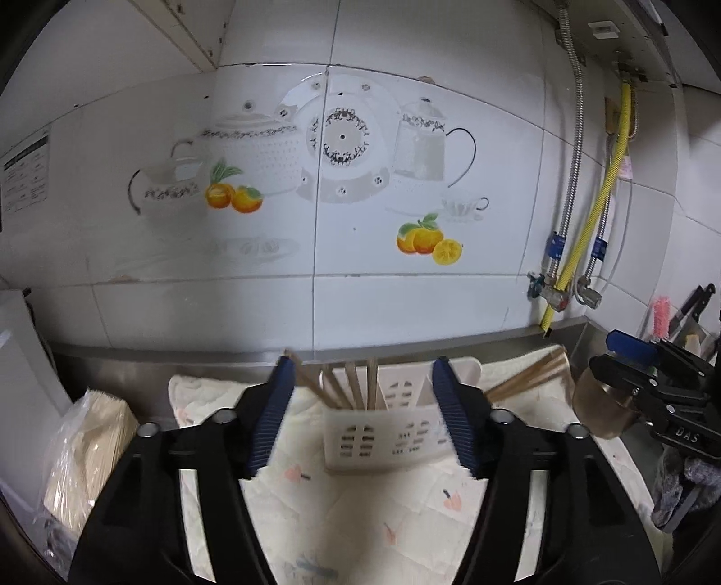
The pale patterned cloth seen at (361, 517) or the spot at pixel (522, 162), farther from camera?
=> The spot at pixel (522, 162).
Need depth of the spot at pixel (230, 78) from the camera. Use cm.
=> Approx. 20.4 centimetres.
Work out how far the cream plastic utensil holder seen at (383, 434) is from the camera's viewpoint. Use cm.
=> Approx. 26.9 centimetres.
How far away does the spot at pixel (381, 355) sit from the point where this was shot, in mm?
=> Approx. 378 millimetres.
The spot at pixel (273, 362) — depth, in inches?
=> Approx. 13.3 inches.
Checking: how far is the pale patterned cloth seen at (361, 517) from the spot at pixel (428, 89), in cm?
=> Approx. 51.5 centimetres.
